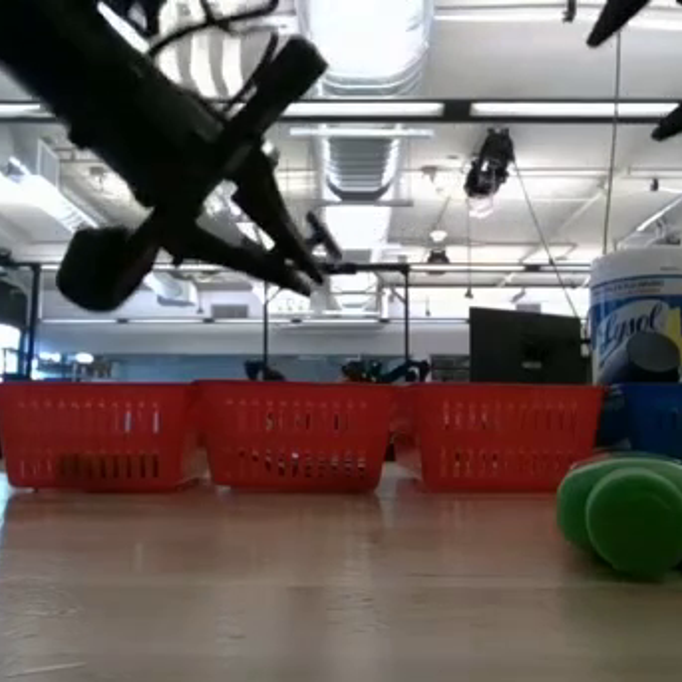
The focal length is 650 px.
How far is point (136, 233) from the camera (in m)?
0.363
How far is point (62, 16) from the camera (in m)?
0.305
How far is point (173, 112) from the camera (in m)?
0.324
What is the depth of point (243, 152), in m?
0.341
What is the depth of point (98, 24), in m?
0.313
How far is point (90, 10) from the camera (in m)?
0.314
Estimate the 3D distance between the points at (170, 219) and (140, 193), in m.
0.020
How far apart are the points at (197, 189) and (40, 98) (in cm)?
8.6
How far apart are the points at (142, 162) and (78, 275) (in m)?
0.074
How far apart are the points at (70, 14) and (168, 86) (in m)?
0.052
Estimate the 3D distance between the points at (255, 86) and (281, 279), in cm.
10.3
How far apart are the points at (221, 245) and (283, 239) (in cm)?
3.3
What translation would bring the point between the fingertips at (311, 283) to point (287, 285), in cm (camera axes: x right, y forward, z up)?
-1.3, -1.0, -0.2
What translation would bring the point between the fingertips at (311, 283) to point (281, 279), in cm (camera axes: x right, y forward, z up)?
-1.6, -1.2, 0.1
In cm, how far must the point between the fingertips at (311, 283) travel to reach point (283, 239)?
3.7
